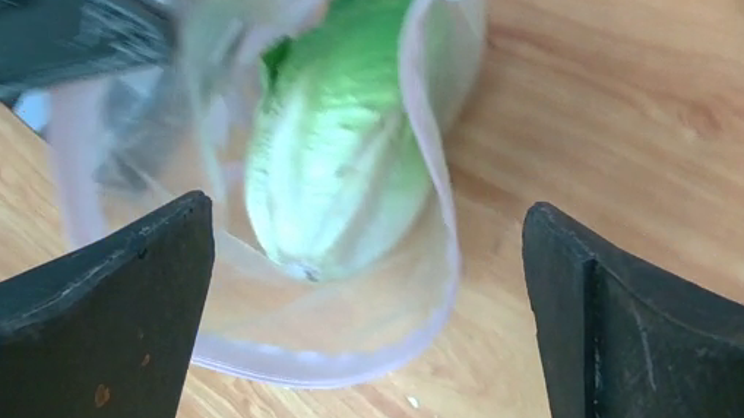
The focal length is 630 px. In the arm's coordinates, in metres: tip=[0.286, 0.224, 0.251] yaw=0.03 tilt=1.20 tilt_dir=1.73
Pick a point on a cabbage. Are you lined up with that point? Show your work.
Cabbage: pixel (341, 136)
Going straight down, the gripper lands at: (519, 277)
Gap right in the picture ≈ -0.056 m
Gap up in the picture ≈ 0.055 m
Picture right, in the arm's axes = (cos(yaw), sin(yaw)) = (cos(0.03), sin(0.03)) = (1.000, 0.030)
Picture up, in the arm's axes = (-sin(yaw), cos(yaw)) = (-0.030, 1.000)
Move = gap right * picture right + gap up * picture up = -0.056 * (1.000, 0.030) + 0.055 * (-0.030, 1.000) = (-0.058, 0.053) m
Goal = tip + move = (0.286, 0.224) + (-0.058, 0.053) = (0.228, 0.277) m
Length of the move = sqrt((-0.058)^2 + 0.053^2) = 0.079 m
Lined up (within 0.02 m)? 0.079 >= 0.02, so no
